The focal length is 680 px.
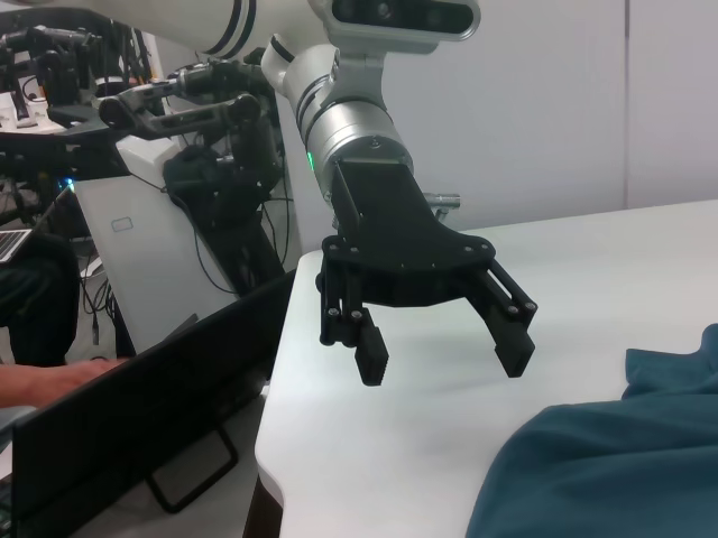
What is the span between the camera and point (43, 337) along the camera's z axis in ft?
6.92

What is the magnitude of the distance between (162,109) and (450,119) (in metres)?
1.11

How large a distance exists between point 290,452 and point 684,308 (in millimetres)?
323

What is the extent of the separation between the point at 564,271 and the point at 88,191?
1.51 meters

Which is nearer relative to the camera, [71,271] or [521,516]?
[521,516]

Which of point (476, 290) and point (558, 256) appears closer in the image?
point (476, 290)

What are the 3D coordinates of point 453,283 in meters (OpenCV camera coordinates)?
(0.045, 0.006, 0.347)

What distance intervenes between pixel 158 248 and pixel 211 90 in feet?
1.69

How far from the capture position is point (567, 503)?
0.34 metres

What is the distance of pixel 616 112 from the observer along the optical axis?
79.3 centimetres

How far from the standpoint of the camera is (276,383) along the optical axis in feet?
1.65

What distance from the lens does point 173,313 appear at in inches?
75.67

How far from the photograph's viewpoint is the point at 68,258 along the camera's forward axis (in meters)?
2.24

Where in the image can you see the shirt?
(606, 472)

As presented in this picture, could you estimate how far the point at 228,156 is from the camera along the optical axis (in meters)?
1.59

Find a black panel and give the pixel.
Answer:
[125, 426]

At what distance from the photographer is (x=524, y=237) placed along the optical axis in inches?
28.97

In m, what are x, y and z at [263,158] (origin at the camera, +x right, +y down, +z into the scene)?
(-0.238, -0.265, 1.587)

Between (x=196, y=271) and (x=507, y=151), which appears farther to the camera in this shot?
(x=196, y=271)
